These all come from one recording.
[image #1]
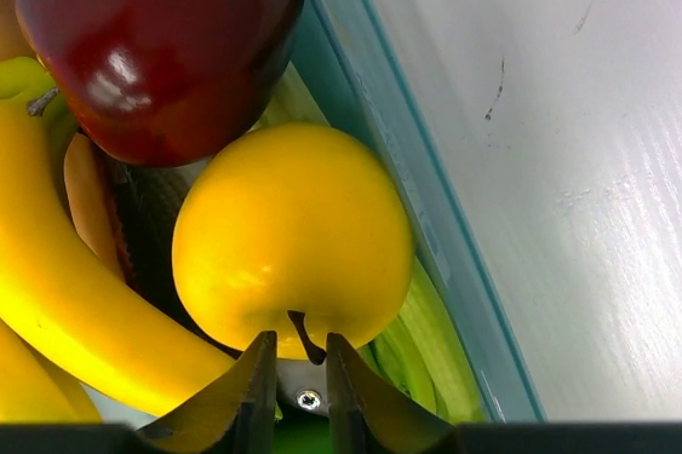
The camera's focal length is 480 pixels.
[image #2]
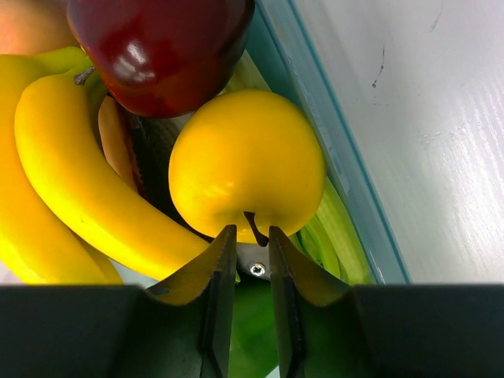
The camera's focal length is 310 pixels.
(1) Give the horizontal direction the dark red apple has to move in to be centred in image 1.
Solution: Right
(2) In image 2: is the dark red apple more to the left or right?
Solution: Left
